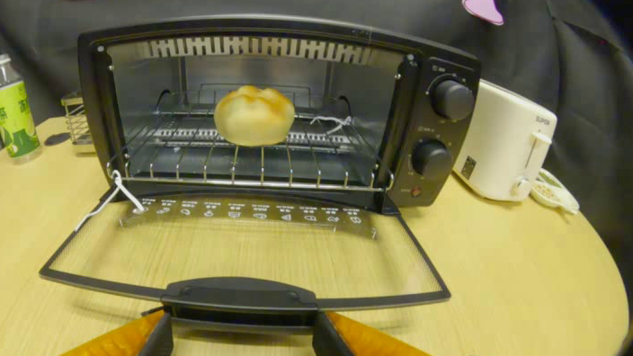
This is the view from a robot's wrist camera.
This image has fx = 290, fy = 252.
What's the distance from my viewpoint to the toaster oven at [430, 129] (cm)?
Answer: about 24.6 centimeters
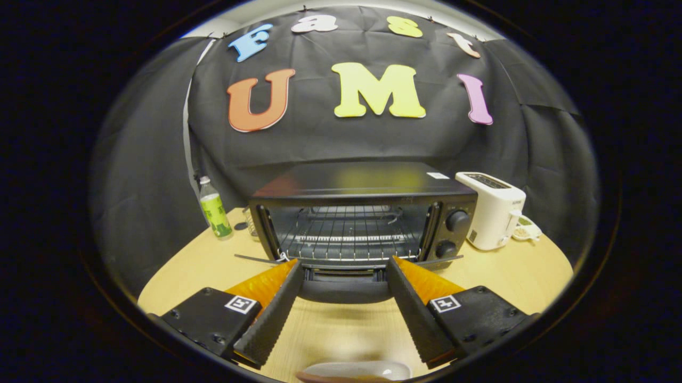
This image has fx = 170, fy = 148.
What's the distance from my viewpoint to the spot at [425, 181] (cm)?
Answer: about 24.9 centimeters
